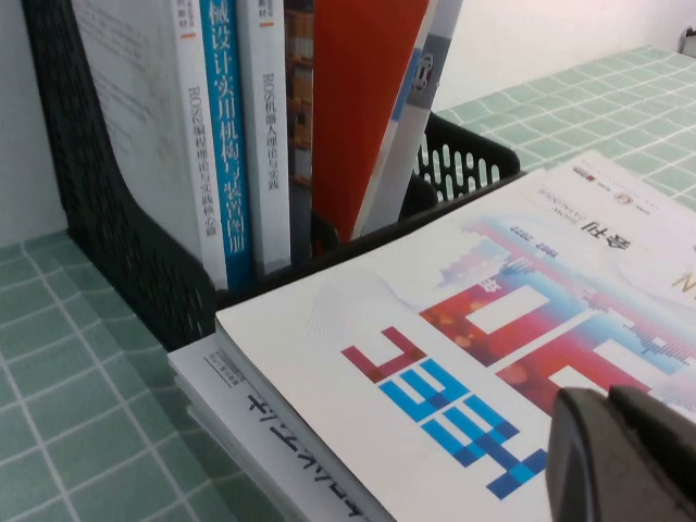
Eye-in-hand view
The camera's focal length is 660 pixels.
[request] the depth at the surface at [621, 356], in meters? Number only.
[reply] 0.319
[request] Need the closer of the surface at [614, 467] and the surface at [431, 405] to the camera.
[reply] surface at [614, 467]
[request] Camera-to-surface at [151, 135] range, in meters? Number only.
[reply] 0.347
[request] depth of the surface at [177, 106]
(in meters) Number only.
[reply] 0.309
[request] What's the z-distance of the surface at [110, 74] from the camera, in meters? Number only.
[reply] 0.364
[request] How far off is the surface at [141, 157] from whoever took this picture, in meters? Number only.
[reply] 0.372
[request] Please give distance of the surface at [431, 405] from the surface at [151, 135]. (in meters) Number only.
[reply] 0.199
